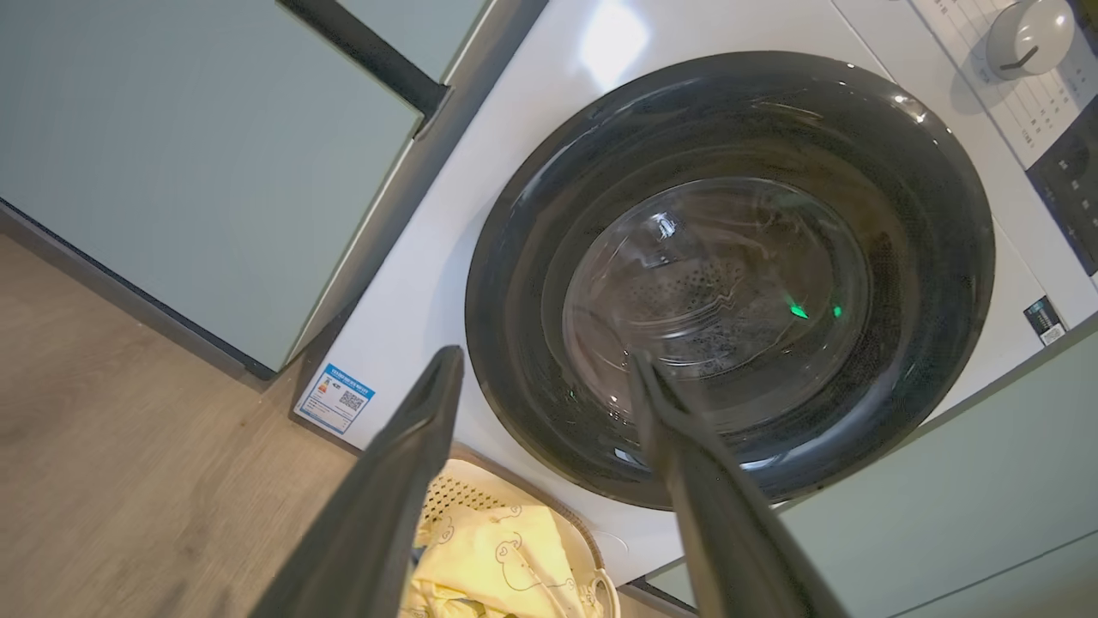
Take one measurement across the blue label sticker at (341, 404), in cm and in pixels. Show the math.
Real size ≈ 6.9 cm
Opposite edges: (313, 386), (358, 415)
Size in pixels = √((358 - 313)² + (415 - 386)²) = 54 px
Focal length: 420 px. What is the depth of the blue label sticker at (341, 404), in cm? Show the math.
Depth = focal length × real size / size in pixels = 420 × 6.9 / 54 = 53.7 cm
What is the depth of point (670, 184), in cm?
37.0
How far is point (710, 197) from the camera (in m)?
0.383
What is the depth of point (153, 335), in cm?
56.8
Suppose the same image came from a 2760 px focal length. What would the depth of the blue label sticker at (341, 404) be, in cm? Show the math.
Depth = focal length × real size / size in pixels = 2760 × 6.9 / 54 = 352.7 cm
